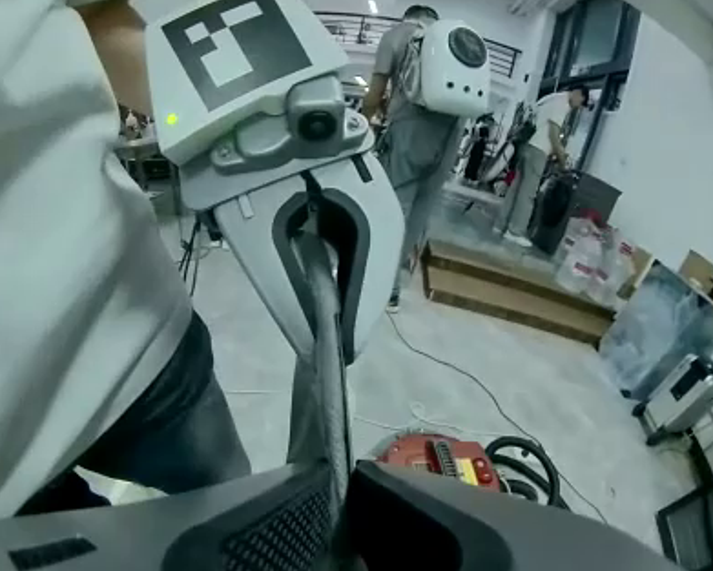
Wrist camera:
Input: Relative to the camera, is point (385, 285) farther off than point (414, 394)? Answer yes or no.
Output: No.
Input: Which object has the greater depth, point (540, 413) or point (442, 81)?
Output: Point (540, 413).
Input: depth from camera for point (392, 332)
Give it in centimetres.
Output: 148.3 centimeters.
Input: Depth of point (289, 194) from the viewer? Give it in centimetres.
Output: 13.9 centimeters.
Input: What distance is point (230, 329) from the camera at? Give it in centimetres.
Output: 127.8 centimeters.
